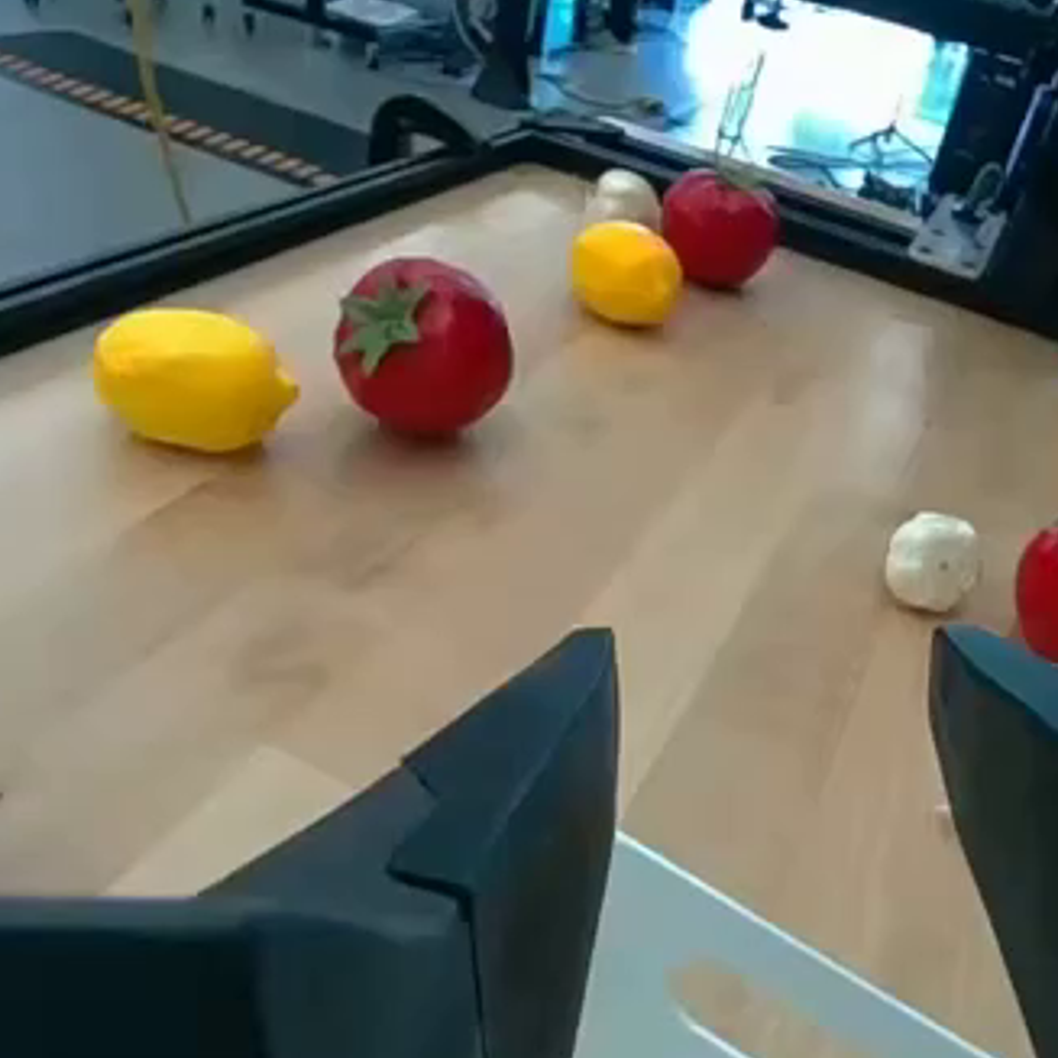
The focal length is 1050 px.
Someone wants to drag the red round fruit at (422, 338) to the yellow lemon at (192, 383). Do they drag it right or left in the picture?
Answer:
left
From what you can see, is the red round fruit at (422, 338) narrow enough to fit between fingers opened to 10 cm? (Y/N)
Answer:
Y
